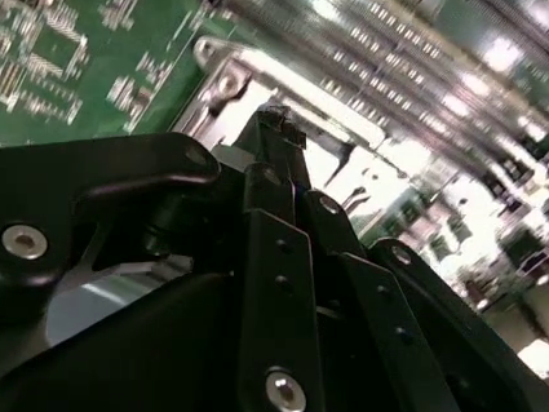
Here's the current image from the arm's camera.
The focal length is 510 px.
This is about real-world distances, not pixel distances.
### Can you estimate how far the point at column 483, row 127 is from the point at column 237, row 251?
approx. 143mm

### How far back is the point at column 510, row 218 relative to the point at column 477, row 370, as seen by the camera?
approx. 132mm

### Which object has the greater depth, the point at column 202, row 336 or the point at column 429, row 322?
the point at column 429, row 322

### Which one is more distant from the lens: the point at column 514, row 67 or the point at column 237, row 251?
the point at column 514, row 67

### What's the distance from my viewpoint to the point at column 483, row 127?
approx. 202mm

### Calculate the distance from the point at column 510, row 218 to the point at column 202, row 336.
approx. 192mm

